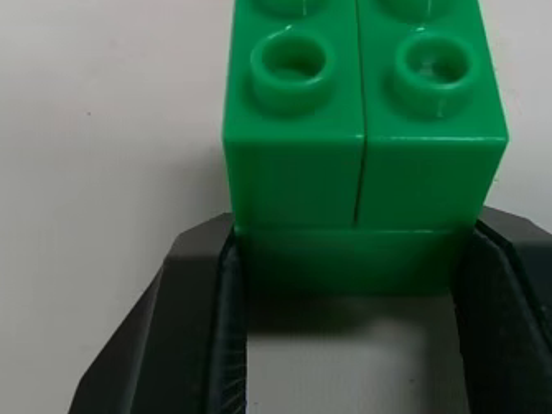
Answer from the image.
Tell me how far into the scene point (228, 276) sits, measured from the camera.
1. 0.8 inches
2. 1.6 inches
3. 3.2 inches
3. 3.2 inches
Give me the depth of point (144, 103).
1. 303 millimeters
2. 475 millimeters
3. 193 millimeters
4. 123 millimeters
4. 123 millimeters
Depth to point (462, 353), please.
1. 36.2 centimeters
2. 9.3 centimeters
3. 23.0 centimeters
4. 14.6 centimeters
2. 9.3 centimeters
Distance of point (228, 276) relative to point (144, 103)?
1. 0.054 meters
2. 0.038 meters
1. 0.054 meters
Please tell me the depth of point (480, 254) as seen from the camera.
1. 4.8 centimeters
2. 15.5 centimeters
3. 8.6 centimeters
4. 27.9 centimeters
3. 8.6 centimeters
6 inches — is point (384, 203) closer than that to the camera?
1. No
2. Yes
2. Yes
